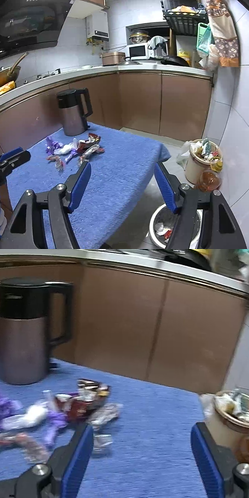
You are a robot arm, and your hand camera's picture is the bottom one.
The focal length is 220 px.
the spot at (178, 283) vs the spot at (61, 381) depth delta = 0.482m
the spot at (18, 326) or the spot at (222, 429) in front = The spot at (18, 326)
the spot at (211, 378) camera range = 1.210m
